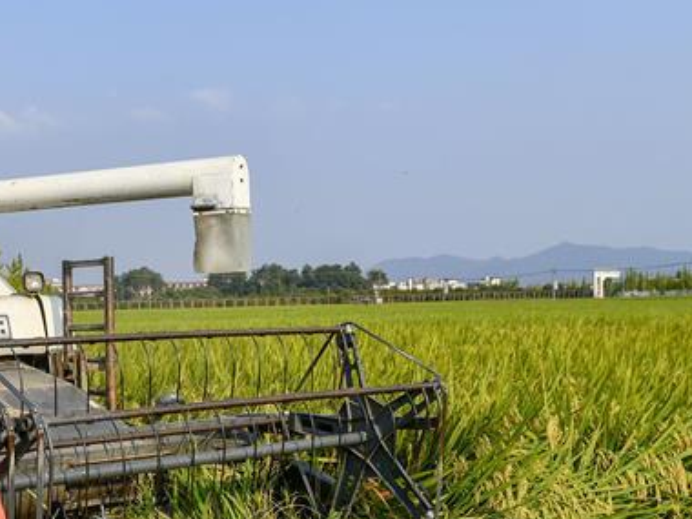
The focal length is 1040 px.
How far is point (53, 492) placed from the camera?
3.72 meters

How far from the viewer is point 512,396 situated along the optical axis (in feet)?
18.6

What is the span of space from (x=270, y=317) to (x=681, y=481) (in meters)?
26.7

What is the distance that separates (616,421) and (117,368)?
2806mm

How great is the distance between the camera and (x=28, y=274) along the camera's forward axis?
5.75 metres

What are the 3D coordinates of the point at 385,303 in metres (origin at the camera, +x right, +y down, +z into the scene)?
(2.08, 2.51, 58.94)

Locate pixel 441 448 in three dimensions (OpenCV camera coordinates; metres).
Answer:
(0.44, 0.88, 4.88)

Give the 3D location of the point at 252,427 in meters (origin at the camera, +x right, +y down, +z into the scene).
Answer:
(-0.41, 0.73, 4.44)

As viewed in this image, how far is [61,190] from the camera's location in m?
5.63

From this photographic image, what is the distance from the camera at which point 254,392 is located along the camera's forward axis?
7281 mm

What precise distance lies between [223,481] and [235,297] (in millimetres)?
57753

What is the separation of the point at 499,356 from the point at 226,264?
3.16 meters

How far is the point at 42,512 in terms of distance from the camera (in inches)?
129

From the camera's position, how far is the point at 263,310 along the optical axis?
41501 millimetres

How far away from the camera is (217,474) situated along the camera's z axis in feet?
16.0

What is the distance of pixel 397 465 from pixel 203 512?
0.92 meters

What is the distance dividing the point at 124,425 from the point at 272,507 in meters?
0.80

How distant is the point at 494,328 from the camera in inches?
487
